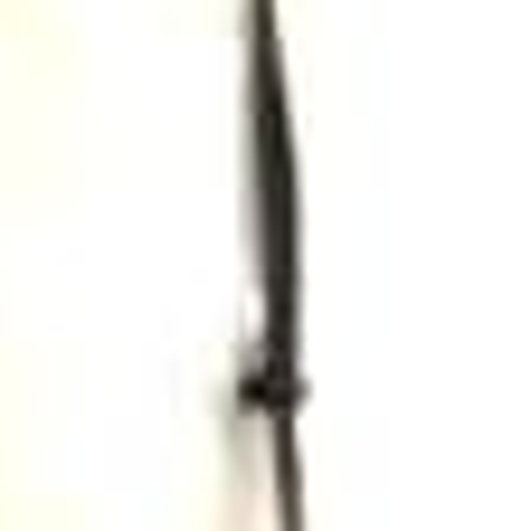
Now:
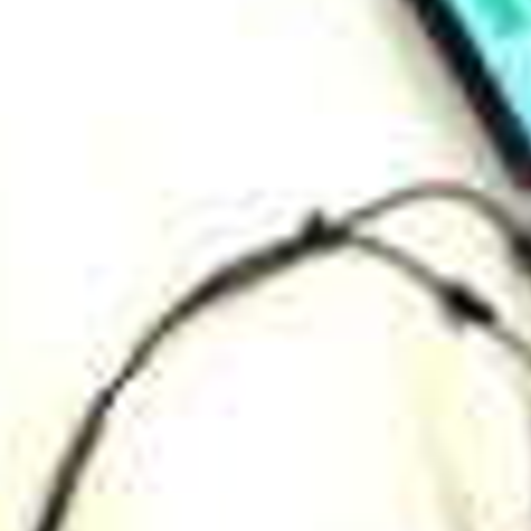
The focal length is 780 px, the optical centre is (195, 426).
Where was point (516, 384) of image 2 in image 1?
out of view
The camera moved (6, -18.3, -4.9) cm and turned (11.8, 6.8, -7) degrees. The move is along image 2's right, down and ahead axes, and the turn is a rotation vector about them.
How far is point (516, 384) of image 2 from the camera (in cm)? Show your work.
Match in image 1: out of view, so can't triangulate
Depth by eye ≈ 30.4 cm
